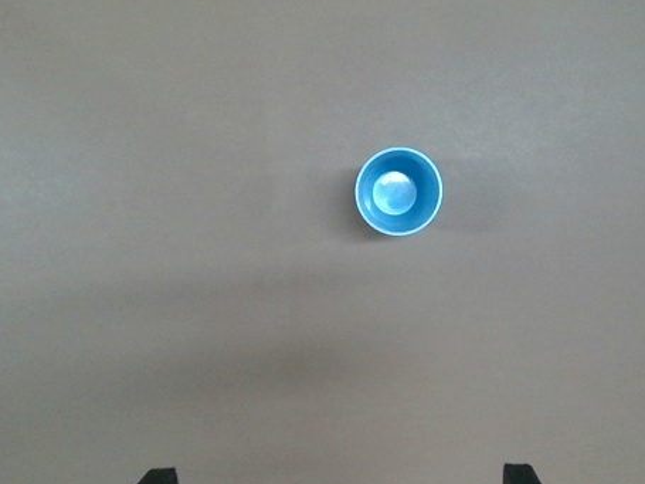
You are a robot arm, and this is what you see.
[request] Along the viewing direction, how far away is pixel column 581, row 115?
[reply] Roughly 0.57 m
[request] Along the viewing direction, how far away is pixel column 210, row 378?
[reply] Roughly 0.64 m
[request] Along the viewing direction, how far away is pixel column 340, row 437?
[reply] Roughly 0.63 m
